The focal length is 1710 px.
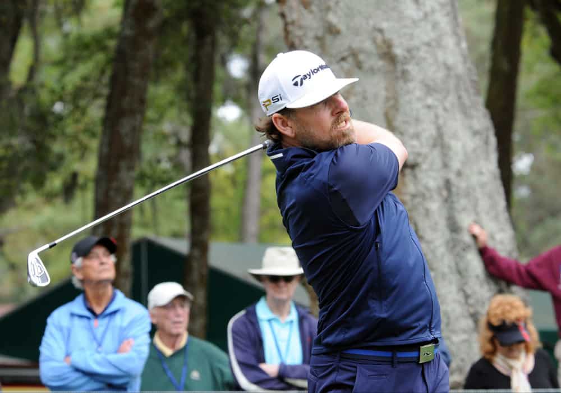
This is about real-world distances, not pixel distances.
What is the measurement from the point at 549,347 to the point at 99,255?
4698mm

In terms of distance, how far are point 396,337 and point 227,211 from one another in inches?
2176

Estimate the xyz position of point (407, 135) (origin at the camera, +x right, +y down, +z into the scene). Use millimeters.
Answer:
(865, -416, 11719)

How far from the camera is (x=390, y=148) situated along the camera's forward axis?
6.46 metres

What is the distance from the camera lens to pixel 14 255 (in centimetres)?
5991

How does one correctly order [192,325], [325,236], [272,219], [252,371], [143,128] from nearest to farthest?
[325,236], [252,371], [192,325], [143,128], [272,219]

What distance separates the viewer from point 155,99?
99.0 feet

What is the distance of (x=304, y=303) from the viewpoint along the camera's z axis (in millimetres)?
23781

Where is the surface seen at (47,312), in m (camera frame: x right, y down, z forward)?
(-3.47, 1.73, 25.53)

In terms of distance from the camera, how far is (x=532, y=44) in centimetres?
3559

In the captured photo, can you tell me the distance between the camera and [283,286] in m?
11.9

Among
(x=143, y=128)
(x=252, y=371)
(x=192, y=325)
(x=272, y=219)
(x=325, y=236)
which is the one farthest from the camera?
(x=272, y=219)

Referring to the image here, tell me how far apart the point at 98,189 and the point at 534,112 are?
157 ft

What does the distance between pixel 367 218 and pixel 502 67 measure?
16.5 metres

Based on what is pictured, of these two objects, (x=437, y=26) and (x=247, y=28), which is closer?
(x=437, y=26)

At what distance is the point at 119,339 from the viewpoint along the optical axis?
10977 mm

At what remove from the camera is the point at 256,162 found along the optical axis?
47969 mm

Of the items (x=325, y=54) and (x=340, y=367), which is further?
(x=325, y=54)

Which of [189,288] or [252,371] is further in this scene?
[189,288]

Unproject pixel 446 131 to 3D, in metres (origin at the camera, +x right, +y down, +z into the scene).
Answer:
(1.16, -0.45, 11.93)

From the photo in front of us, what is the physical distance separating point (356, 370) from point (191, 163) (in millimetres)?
20944

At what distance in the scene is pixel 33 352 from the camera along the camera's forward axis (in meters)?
25.8

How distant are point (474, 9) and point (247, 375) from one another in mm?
48804
